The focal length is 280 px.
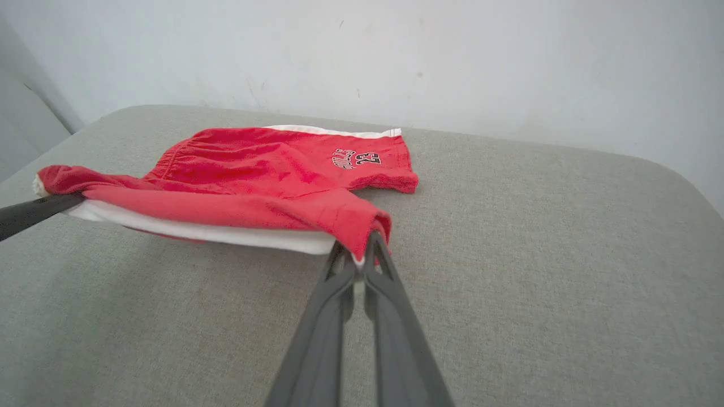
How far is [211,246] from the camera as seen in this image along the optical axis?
0.947ft

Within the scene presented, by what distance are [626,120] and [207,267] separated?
730mm

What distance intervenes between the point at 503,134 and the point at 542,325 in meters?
0.46

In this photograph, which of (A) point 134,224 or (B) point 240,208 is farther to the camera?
(A) point 134,224

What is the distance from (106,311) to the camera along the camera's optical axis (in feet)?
0.83

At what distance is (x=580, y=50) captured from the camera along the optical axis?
17.42 inches

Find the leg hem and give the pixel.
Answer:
(362, 226)

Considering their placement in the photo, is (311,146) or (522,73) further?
(522,73)

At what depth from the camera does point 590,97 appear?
19.31 inches

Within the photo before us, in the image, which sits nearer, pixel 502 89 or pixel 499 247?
pixel 499 247

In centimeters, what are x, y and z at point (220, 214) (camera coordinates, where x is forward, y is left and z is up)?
(16.5, 8.3, -0.6)

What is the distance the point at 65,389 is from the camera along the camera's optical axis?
0.699ft

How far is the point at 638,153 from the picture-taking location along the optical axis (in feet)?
1.76

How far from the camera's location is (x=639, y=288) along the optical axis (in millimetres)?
250

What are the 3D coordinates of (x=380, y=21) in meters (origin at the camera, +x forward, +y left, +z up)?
(0.489, -0.038, 0.327)

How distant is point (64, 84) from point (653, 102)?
148.8cm

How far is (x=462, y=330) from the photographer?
0.755ft

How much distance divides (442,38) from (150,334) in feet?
1.91
